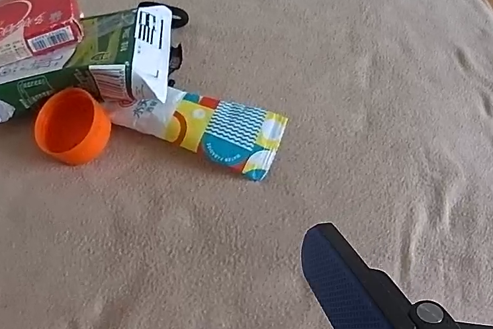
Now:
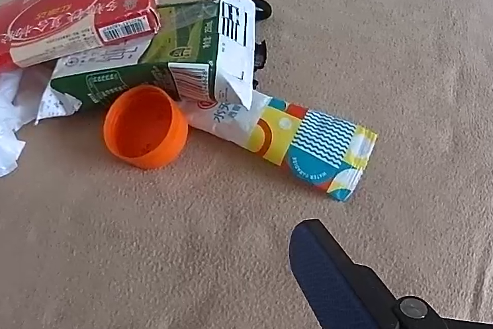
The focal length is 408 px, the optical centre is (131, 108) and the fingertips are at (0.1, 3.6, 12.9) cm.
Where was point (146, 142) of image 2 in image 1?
[73, 139]
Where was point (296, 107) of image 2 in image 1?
[209, 99]
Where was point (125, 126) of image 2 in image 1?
[53, 126]
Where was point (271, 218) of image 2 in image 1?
[191, 199]
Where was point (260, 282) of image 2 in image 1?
[185, 259]
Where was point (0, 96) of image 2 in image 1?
out of view
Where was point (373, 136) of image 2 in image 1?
[284, 120]
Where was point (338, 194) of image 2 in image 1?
[253, 175]
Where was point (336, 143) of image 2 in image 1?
[248, 128]
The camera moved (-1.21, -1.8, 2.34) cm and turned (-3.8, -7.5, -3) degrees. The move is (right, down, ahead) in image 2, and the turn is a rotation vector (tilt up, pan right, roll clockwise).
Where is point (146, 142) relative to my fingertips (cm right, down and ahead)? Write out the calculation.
In image 1: (73, 139)
Lens distortion: small
With the camera's turn undone = (73, 139) rotated by (3.8, 7.5, 3) degrees = (126, 110)
Disparity in y = 110 − 142 = -32 px
Pixels from centre = 110 − 108 = 2 px
Depth = (focal length × move down − pixels from centre × move ahead) ÷ disparity = (408 × (-1.8) − 2 × 2.34) ÷ (-32) = (-734.4 − 4.68) ÷ (-32) = -739.08 ÷ (-32) = 23.1 cm
Right of the camera = (x − centre x) × depth ÷ focal length = (146 − 131) × 23.1 ÷ 408 = 0.8 cm
Down from the camera = (y − centre y) × depth ÷ focal length = (142 − 108) × 23.1 ÷ 408 = 1.9 cm
Offset = (right, down, depth) − fingertips = (0.8, 1.9, 23.1) − (0.1, 3.6, 12.9) = (0.7, -1.7, 10.2) cm
Between the fingers? no
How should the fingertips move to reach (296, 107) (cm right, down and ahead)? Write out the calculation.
In image 1: (209, 99)
Lens distortion: small
With the camera's turn undone = (209, 99) rotated by (3.8, 7.5, 3) degrees = (268, 77)
Disparity in y = 77 − 107 = -30 px
Pixels from centre = 77 − 108 = -31 px
Depth = (focal length × move down − pixels from centre × move ahead) ÷ disparity = (408 × (-1.8) − (-31) × 2.34) ÷ (-30) = (-734.4 − (-72.54)) ÷ (-30) = -661.86 ÷ (-30) = 22.1 cm
Right of the camera ≈ 9.5 cm
Down from the camera ≈ -0.1 cm
Offset = (right, down, depth) − fingertips = (9.5, -0.1, 22.1) − (0.1, 3.6, 12.9) = (9.4, -3.7, 9.2) cm
Between the fingers? no
